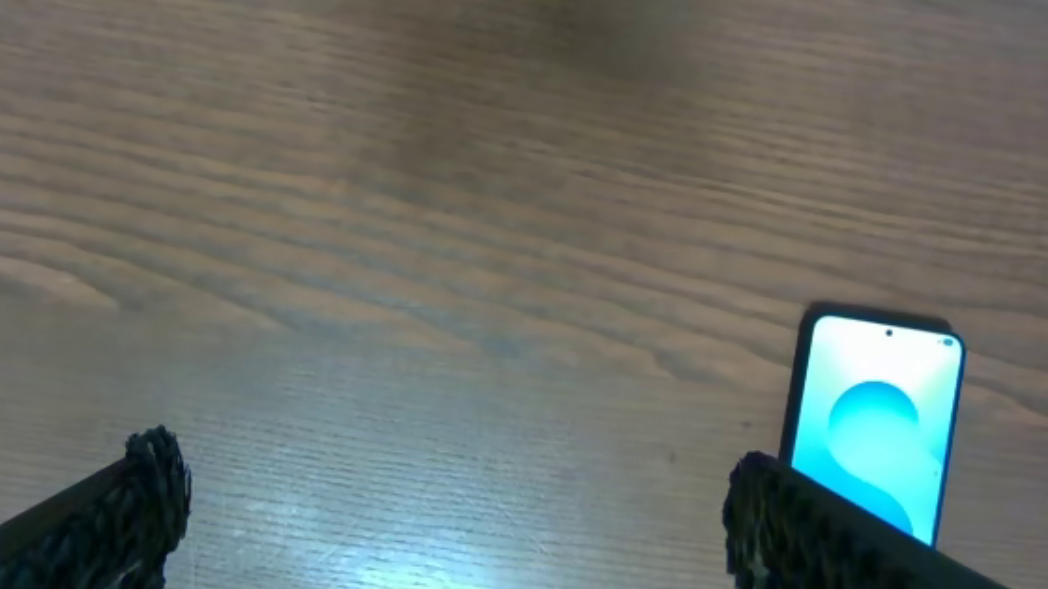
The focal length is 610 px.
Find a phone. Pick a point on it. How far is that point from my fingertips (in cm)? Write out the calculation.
Where the fingertips would meet: pixel (453, 490), depth ≈ 9.5 cm
Phone: pixel (880, 359), depth ≈ 27.5 cm
Forward = object depth - fingertip depth = 27.5 - 9.5 = 18.0 cm
Right of the fingertips ≈ 19.3 cm
Down from the fingertips ≈ 0.5 cm
Distance = √(forward² + right² + down²) = √(18.0² + 19.3² + 0.5²) = 26.4 cm
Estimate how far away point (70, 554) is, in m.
0.073
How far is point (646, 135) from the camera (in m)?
0.279
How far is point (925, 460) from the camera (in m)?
0.275
